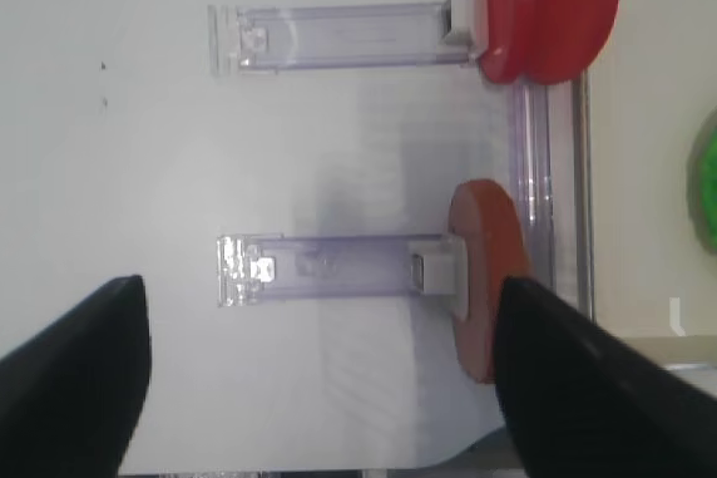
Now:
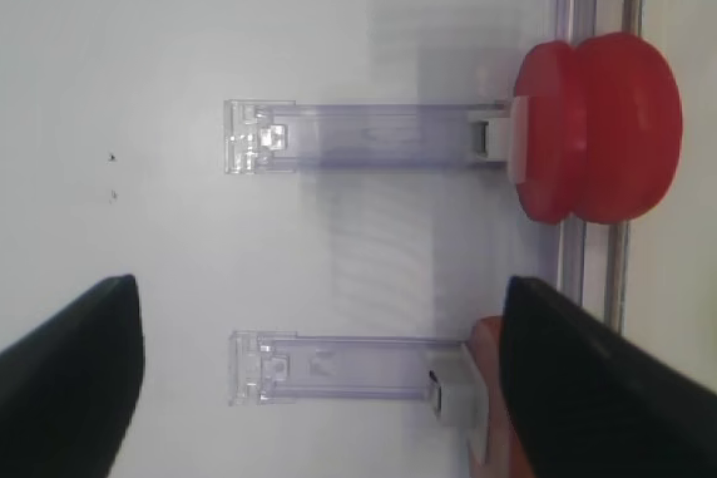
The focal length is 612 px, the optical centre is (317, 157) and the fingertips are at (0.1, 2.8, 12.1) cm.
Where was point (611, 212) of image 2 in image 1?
[562, 66]
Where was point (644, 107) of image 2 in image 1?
out of view
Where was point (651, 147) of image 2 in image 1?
out of view
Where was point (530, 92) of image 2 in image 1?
out of view
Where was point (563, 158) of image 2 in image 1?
[516, 5]
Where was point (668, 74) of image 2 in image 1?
out of view
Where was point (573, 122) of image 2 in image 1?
out of view
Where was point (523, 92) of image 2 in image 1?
out of view
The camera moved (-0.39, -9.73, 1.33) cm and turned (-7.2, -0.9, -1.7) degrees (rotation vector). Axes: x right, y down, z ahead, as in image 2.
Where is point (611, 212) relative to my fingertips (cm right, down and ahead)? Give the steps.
Same point in image 1: (562, 66)
Lens distortion: small
Corrected for the turn = (562, 66) rotated by (7.2, 0.9, 1.7) degrees = (584, -8)
Parallax in y = -8 - 212 = -220 px
Pixels from centre = -8 - 157 = -165 px
Depth = (focal length · move down - pixels from centre · move ahead) / parallax = (612 · (-9.73) - (-165) · 1.33) / (-220) = (-5954.76 - (-219.45)) / (-220) = -5735.31 / (-220) = 26.1 cm
Right of the camera ≈ 12.3 cm
Down from the camera ≈ 2.3 cm
Offset = (right, down, depth) - fingertips = (12.3, 2.3, 26.1) - (0.1, 2.8, 12.1) = (12.2, -0.5, 14.0) cm
Would closing now pinch that exact spot? no
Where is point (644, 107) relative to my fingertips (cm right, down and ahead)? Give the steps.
Same point in image 1: out of view, so can't triangulate
Depth by eye ≈ 24.1 cm
Right of the camera ≈ 12.7 cm
Down from the camera ≈ -2.0 cm
Offset = (right, down, depth) - fingertips = (12.7, -2.0, 24.1) - (0.1, 2.8, 12.1) = (12.6, -4.8, 12.0) cm
Would closing now pinch that exact spot? no
